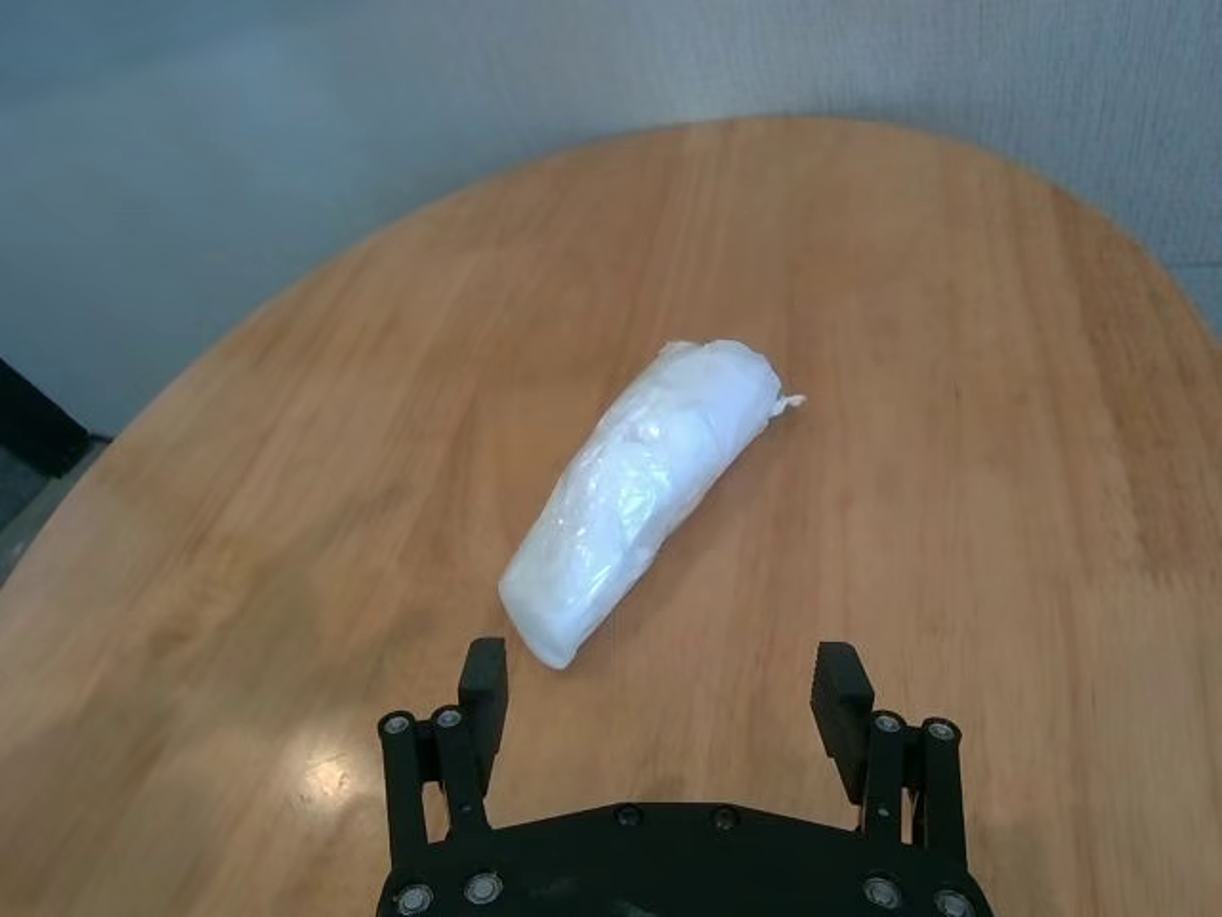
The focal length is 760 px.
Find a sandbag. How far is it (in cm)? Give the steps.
Location: (642, 497)
Edges: (514, 620), (754, 350)
Size in the image = √((754 − 514)² + (620 − 350)²) = 361 px
Physical size ≈ 13.4 cm
Distance = focal length × physical size / size in the image = 760 × 13.4 / 361 = 28.2 cm
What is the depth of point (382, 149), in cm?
66.8
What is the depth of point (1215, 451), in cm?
23.1
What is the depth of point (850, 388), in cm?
30.2
